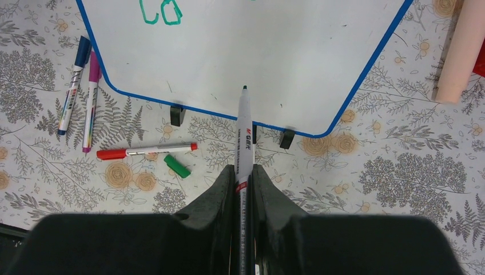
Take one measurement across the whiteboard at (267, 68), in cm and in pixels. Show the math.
Physical span ≈ 30.7 cm
Endpoints: (101, 68), (369, 68)
Apparent span = 369 - 101 = 268 px
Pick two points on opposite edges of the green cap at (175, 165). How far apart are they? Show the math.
Physical span ≈ 4.2 cm
Endpoints: (165, 156), (188, 176)
Apparent span = sqrt((188 - 165)^2 + (176 - 156)^2) = 30 px
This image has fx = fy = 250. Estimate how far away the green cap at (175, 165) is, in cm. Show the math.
Distance from the camera = focal length * physical span / apparent span = 250 * 4.2 / 30 = 35.0 cm
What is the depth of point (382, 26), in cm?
21.2
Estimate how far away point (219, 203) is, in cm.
8.9
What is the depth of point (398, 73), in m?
0.350
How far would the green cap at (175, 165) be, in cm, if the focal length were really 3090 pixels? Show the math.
Distance from the camera = focal length * physical span / apparent span = 3090 * 4.2 / 30 = 432.6 cm
